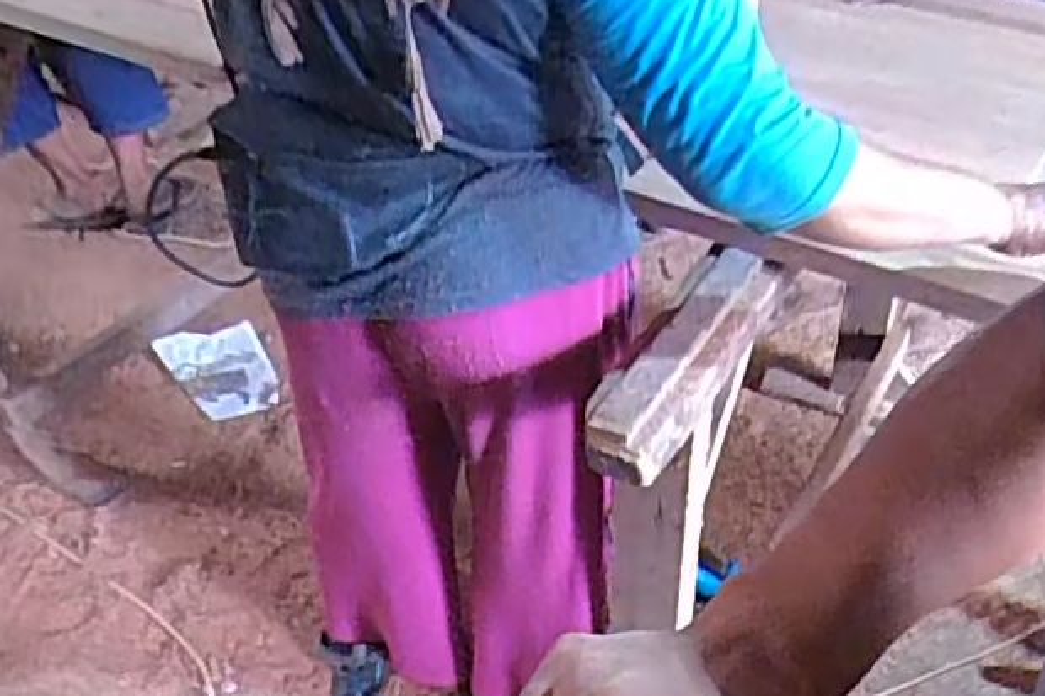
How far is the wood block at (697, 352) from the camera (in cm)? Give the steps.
Edge pixels: (755, 255), (602, 471)
Actual span ≈ 26.3 cm
Span in the image = sqrt((755 - 602)^2 + (471 - 255)^2) = 265 px
Focal length ≈ 1040 px
Distance = focal length * actual span / span in the image = 1040 * 26.3 / 265 = 103.2 cm
